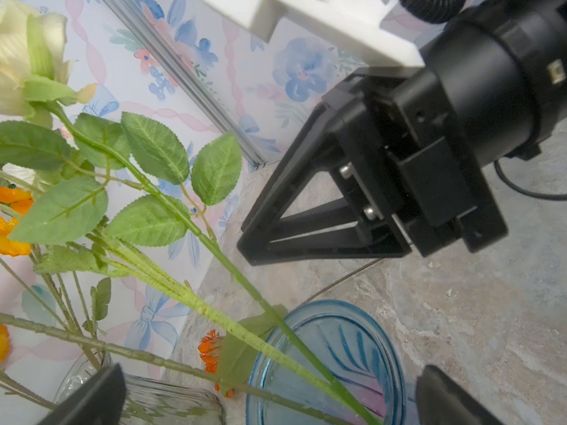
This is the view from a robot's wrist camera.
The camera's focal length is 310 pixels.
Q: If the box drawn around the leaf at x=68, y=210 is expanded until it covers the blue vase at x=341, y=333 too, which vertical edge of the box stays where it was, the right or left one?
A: left
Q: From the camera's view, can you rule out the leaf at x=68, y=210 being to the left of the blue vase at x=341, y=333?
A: no
